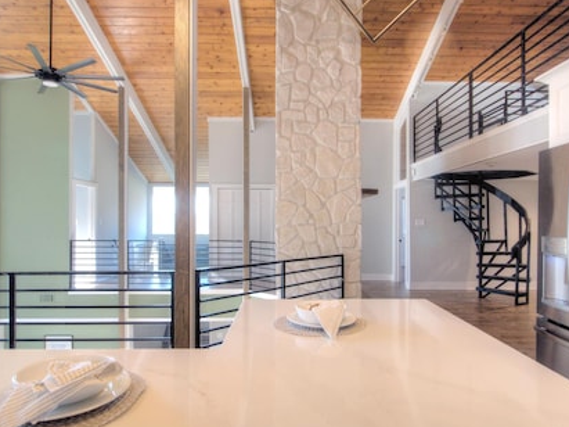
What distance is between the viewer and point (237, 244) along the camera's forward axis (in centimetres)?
791

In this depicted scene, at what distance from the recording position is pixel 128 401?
816mm

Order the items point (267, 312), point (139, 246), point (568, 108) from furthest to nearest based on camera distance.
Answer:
point (139, 246) > point (568, 108) > point (267, 312)

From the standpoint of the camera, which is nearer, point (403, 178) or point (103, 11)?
point (103, 11)

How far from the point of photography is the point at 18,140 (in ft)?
21.6

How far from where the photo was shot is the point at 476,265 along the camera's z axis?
6667mm

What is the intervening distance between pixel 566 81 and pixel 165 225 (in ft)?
33.5

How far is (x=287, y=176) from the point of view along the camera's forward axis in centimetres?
409

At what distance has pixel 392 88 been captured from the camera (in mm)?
6767

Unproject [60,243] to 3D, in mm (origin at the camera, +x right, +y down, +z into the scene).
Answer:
(-3782, 497, 6729)

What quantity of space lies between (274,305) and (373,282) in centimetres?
617

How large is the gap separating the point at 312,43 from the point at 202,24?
2.30m

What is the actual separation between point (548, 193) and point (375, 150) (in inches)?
219

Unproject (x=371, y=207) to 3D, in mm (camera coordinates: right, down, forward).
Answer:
(1780, -133, 7827)

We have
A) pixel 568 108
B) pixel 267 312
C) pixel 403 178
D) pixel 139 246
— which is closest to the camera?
pixel 267 312

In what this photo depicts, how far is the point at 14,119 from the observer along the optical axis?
21.6 ft

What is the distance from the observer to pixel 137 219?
409 inches

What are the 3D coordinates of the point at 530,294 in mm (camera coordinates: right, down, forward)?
(4027, 1316, 6228)

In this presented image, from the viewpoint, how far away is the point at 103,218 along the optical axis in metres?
8.47

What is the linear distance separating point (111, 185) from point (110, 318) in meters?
3.08

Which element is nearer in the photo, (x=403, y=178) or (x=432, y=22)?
(x=432, y=22)

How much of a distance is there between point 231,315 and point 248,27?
477cm

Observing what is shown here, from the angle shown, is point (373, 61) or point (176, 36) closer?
point (176, 36)
